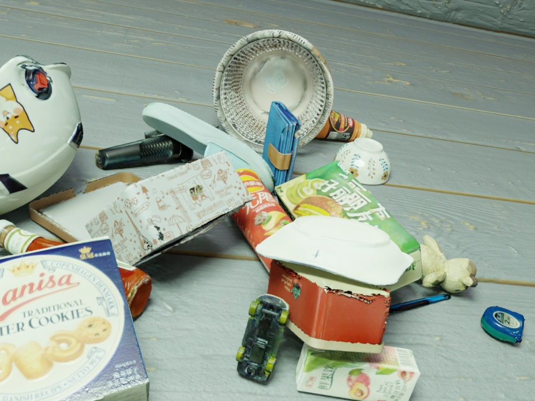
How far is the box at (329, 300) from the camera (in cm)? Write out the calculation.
Edge pixels: (267, 290), (388, 315)
Real span ~ 13.8 cm
Span in the image = sqrt((388 - 267)**2 + (315 - 290)**2) = 124 px
Focal length ~ 560 px
Depth = focal length * real span / span in the image = 560 * 13.8 / 124 = 62.3 cm
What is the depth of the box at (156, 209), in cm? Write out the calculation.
Edge pixels: (87, 238), (233, 166)
Real span ~ 21.7 cm
Span in the image = sqrt((233 - 87)**2 + (238 - 166)**2) = 163 px
Depth = focal length * real span / span in the image = 560 * 21.7 / 163 = 74.6 cm
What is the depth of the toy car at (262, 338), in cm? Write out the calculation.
Edge pixels: (273, 295), (250, 380)
Real span ~ 9.3 cm
Span in the image = sqrt((273 - 250)**2 + (380 - 295)**2) = 88 px
Depth = focal length * real span / span in the image = 560 * 9.3 / 88 = 59.2 cm
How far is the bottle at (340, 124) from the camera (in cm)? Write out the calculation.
Edge pixels: (327, 119), (371, 137)
Real span ~ 10.3 cm
Span in the image = sqrt((371 - 327)**2 + (137 - 119)**2) = 48 px
Depth = focal length * real span / span in the image = 560 * 10.3 / 48 = 120.2 cm
